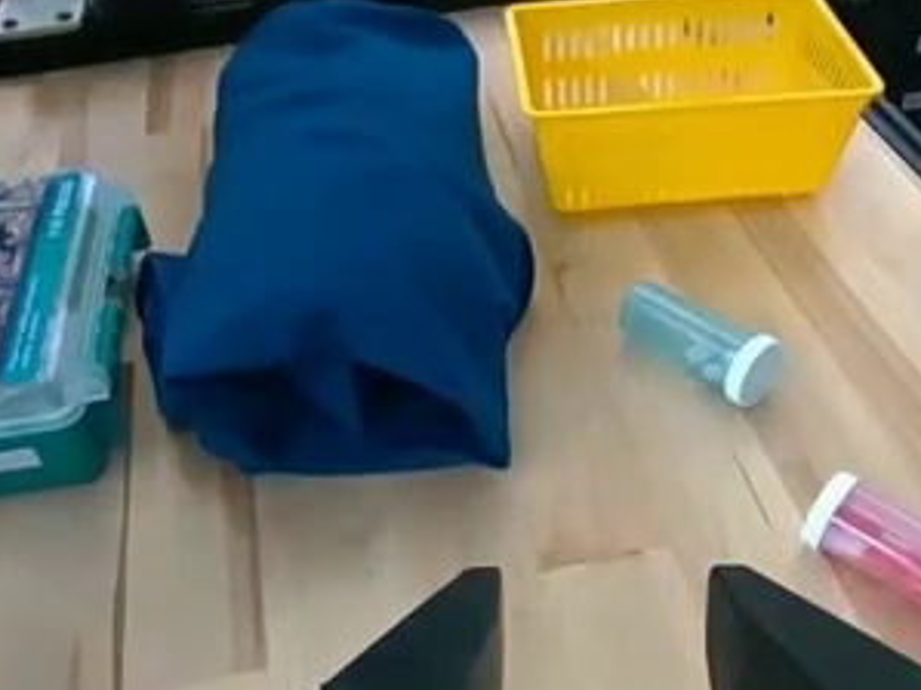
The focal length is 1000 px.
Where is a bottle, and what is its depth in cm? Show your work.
Location: (734, 358)
Edge pixels: (624, 305), (776, 381)
Size in the image = sqrt((776 - 624)^2 + (381 - 305)^2) = 170 px
True size ≈ 6.5 cm
Depth = focal length * true size / size in the image = 1000 * 6.5 / 170 = 38.2 cm
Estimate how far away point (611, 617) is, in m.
0.308
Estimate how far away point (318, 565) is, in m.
0.326
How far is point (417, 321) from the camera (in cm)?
32.0
